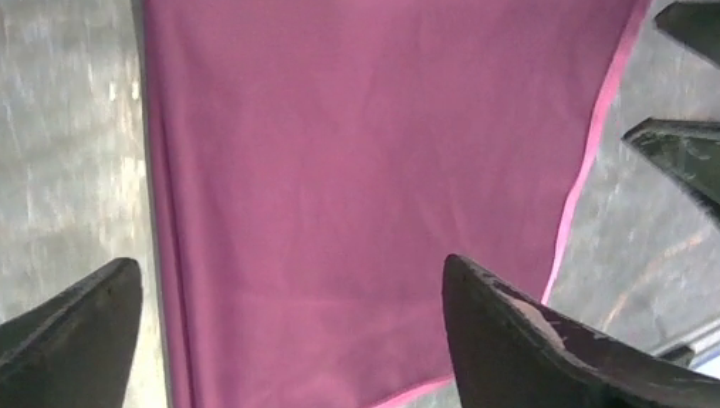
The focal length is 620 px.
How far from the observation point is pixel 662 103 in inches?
15.66

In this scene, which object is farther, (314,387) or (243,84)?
(314,387)

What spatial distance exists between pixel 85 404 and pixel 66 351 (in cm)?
1.5

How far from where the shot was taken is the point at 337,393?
0.34m

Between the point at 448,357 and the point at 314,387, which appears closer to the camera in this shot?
the point at 314,387

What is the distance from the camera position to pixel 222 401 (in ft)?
0.94

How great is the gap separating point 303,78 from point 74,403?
0.512ft

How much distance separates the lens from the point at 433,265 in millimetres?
334

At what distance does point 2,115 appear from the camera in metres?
0.17

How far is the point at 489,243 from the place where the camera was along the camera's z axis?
1.161 ft

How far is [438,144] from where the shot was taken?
29.3 centimetres

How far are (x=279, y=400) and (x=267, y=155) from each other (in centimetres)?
14.1

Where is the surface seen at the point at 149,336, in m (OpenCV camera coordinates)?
(-0.086, 0.054, 0.245)

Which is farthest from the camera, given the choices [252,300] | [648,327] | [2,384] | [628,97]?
[648,327]

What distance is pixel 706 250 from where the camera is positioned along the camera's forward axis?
558 mm

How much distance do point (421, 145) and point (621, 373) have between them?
0.690 ft

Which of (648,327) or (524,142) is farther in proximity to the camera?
(648,327)

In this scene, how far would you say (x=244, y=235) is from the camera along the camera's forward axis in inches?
9.78

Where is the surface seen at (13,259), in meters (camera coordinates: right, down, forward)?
(-0.117, 0.019, 0.195)

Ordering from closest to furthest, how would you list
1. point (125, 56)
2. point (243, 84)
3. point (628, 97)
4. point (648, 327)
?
point (125, 56) → point (243, 84) → point (628, 97) → point (648, 327)

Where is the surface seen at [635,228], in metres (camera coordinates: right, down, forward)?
(0.193, 0.017, 0.456)

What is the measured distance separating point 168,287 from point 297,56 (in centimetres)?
10.4
